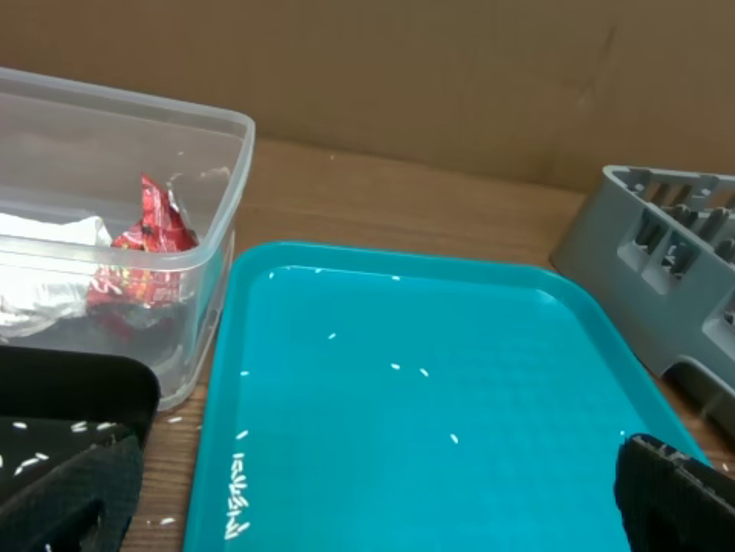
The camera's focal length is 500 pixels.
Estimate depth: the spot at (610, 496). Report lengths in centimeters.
The distance between the lens and the spot at (610, 496) is 28.3 centimeters.

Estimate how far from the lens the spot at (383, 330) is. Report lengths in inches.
The depth of the spot at (383, 330) is 14.2 inches.

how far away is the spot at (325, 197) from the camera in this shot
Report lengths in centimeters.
The camera is separated from the spot at (325, 197) by 50.8 centimeters.

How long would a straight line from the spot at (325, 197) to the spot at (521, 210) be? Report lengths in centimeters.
The spot at (325, 197) and the spot at (521, 210) sit about 23.3 centimeters from each other.

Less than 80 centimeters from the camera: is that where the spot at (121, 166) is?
Yes.

